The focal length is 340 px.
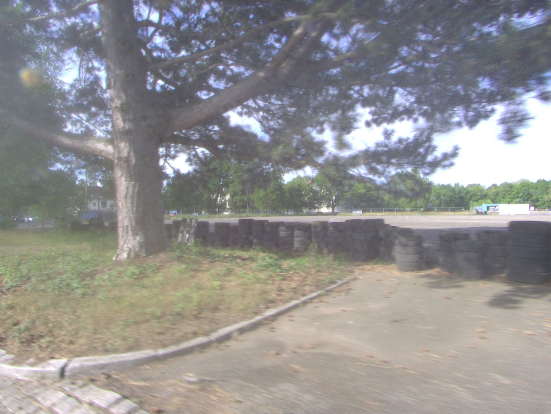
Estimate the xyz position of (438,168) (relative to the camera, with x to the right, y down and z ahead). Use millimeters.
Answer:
(4667, -1058, 9582)

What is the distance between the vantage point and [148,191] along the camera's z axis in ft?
23.5

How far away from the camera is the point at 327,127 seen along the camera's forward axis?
16.3 feet

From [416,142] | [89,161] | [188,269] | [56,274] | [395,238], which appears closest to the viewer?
[188,269]

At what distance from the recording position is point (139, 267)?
20.7 ft

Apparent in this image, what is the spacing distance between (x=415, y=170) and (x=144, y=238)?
7239mm

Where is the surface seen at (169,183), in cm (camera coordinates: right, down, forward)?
(-440, -94, 1420)

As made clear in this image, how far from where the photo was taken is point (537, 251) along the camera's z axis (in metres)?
6.27

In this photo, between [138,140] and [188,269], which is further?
[138,140]

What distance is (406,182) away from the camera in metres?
9.84

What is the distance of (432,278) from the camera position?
7017mm

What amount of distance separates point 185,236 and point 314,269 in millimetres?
8773

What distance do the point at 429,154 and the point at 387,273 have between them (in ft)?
16.5

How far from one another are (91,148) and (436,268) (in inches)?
363

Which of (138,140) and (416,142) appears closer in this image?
(138,140)

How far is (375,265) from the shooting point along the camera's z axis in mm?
8850

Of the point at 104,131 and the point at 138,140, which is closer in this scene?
the point at 138,140

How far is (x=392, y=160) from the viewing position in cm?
978

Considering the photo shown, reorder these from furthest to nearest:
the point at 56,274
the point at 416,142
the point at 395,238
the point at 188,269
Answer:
1. the point at 416,142
2. the point at 395,238
3. the point at 56,274
4. the point at 188,269

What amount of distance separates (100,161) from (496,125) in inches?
561

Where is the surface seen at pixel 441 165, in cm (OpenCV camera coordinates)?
(500, -121, 1007)

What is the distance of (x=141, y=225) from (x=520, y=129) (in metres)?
6.54

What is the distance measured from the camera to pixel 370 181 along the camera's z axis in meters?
10.9
